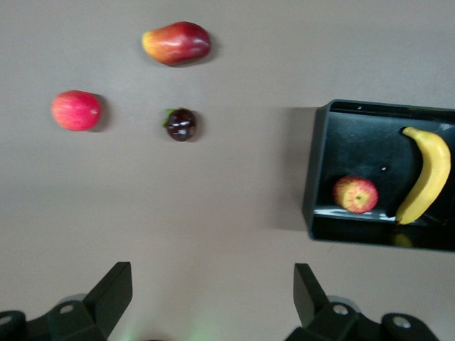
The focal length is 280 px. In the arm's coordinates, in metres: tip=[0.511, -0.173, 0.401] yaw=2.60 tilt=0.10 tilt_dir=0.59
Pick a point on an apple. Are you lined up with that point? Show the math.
Apple: pixel (354, 193)
Where the gripper would land: (232, 169)
Gap right in the image ≈ 0.220 m
Gap up in the image ≈ -0.037 m
Image right, in the arm's axes = (cos(yaw), sin(yaw)) = (cos(2.60), sin(2.60)) = (-0.857, 0.516)
Image up, in the arm's axes = (-sin(yaw), cos(yaw)) = (-0.516, -0.857)
Move = gap right · image right + gap up · image up = 0.220 · (-0.857, 0.516) + (-0.037) · (-0.516, -0.857) = (-0.169, 0.145) m
Target = tip + move = (0.511, -0.173) + (-0.169, 0.145) = (0.342, -0.028) m
Length of the move = √((-0.169)² + 0.145²) = 0.223 m
Lined up (within 0.02 m)? 0.223 ≥ 0.02, so no
